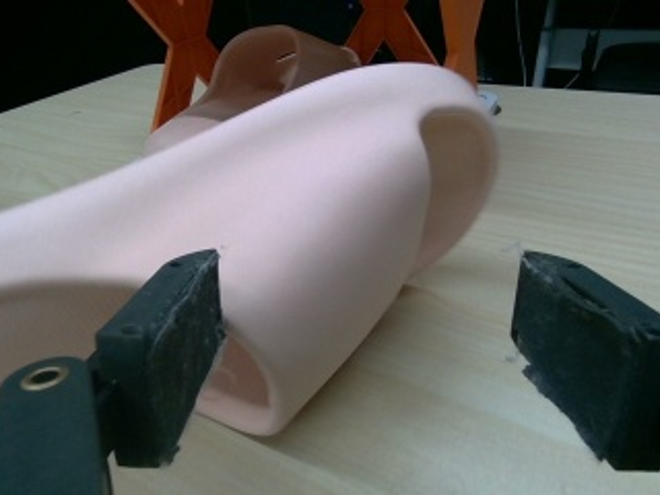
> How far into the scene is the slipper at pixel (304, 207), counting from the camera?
14.1 cm
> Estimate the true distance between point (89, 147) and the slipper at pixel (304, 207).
38.0 cm
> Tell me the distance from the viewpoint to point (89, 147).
43.4 cm
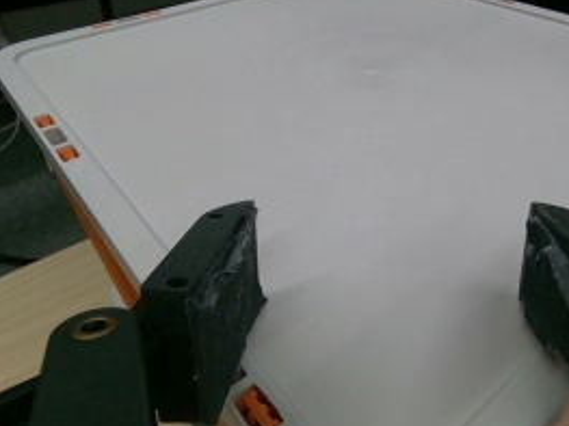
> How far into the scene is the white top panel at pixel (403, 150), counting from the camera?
14.4 cm
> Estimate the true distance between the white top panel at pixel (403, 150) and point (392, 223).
4.3 cm
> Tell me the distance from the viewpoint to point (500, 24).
22.7 cm
